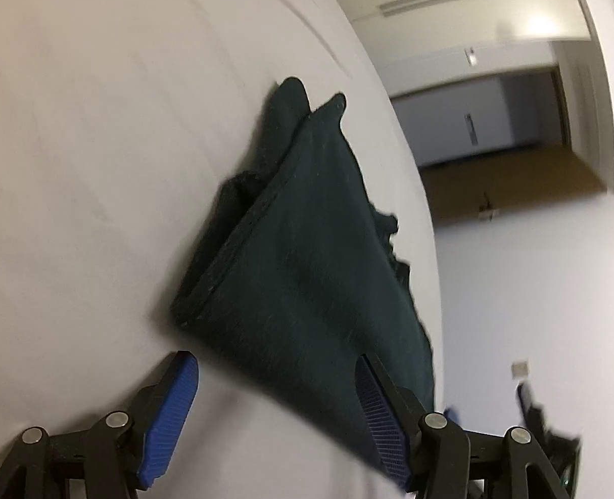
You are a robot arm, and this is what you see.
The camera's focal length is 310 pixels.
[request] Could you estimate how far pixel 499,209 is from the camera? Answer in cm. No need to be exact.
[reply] Around 220 cm.
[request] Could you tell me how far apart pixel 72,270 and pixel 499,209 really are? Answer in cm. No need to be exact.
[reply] That's roughly 271 cm.
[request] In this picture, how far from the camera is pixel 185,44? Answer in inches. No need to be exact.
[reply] The depth is 6 in.
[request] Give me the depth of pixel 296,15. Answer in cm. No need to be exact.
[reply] Roughly 40 cm.
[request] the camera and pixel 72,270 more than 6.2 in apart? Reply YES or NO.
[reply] NO.
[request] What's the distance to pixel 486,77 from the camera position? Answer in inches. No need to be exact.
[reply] Looks like 90 in.
